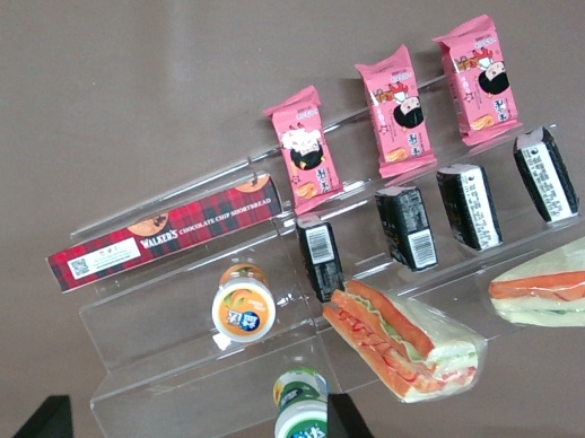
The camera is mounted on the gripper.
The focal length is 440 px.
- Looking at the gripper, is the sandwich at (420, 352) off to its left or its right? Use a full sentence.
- The sandwich at (420, 352) lies to the gripper's right.
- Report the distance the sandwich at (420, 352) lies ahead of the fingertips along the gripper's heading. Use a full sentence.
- The sandwich at (420, 352) lies ahead of the gripper tips, along the gripper axis, by 13.4 cm.
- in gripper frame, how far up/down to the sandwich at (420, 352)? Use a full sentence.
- For the arm to point straight at the sandwich at (420, 352), its up/down shift in the tool frame is 3.4 cm down.
